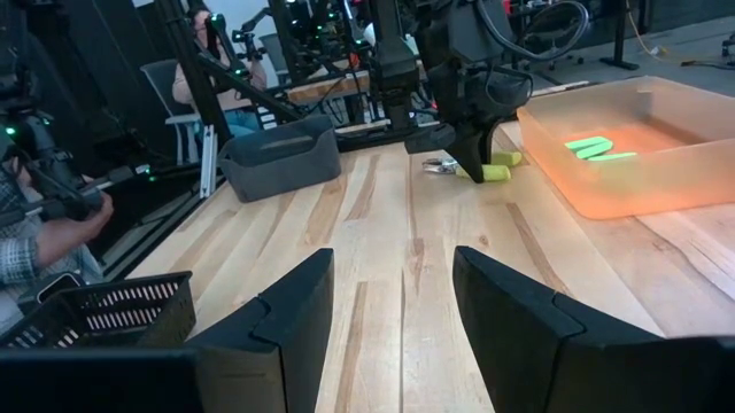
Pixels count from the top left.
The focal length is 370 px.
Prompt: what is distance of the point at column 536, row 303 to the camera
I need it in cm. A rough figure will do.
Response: about 7 centimeters

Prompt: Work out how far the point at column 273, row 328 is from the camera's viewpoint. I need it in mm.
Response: about 63 millimeters

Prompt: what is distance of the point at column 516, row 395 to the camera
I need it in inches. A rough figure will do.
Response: about 3 inches

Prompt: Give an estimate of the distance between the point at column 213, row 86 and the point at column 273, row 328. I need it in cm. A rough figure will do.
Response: about 76 centimeters

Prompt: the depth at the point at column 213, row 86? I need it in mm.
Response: about 718 millimeters

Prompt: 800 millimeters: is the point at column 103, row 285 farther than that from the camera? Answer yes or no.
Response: no

